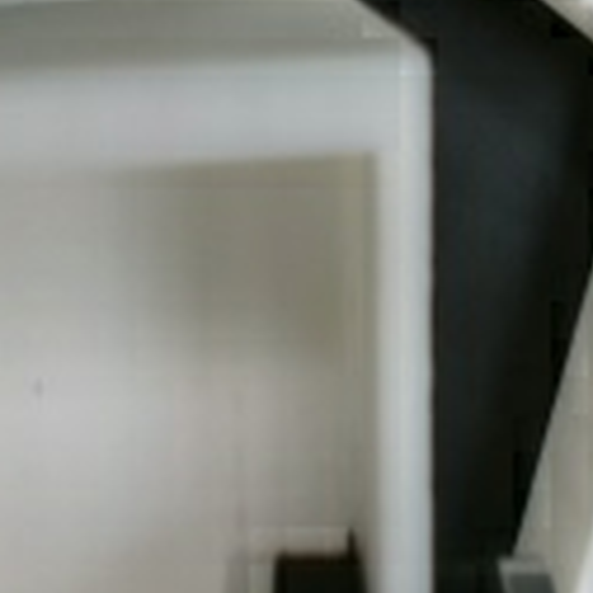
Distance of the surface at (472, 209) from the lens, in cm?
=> 18.4
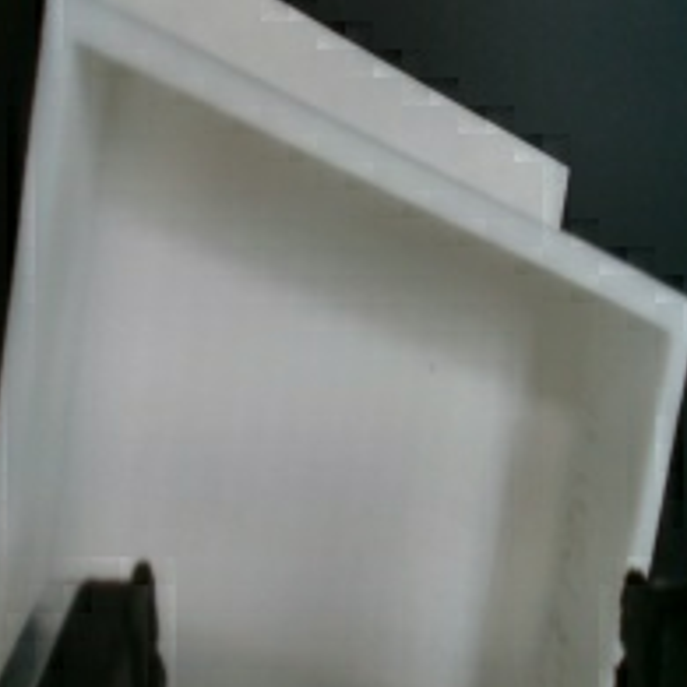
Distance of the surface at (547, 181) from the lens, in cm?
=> 19.3
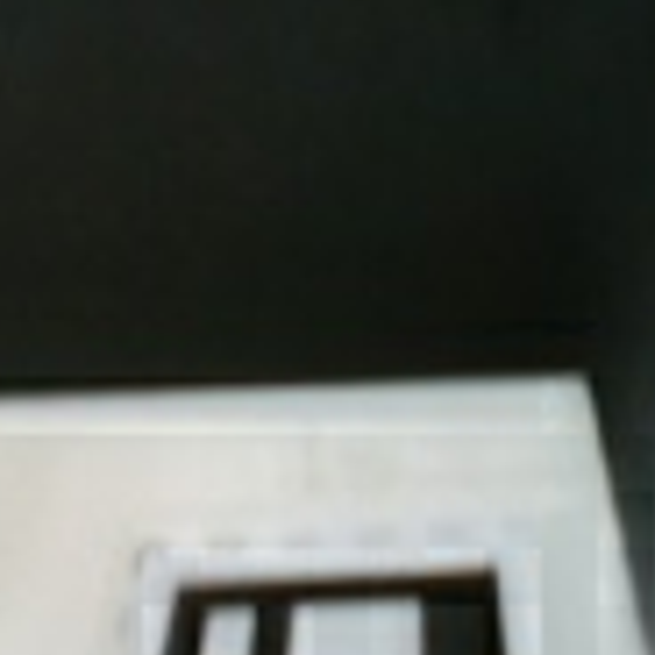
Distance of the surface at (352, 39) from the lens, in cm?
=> 9.6
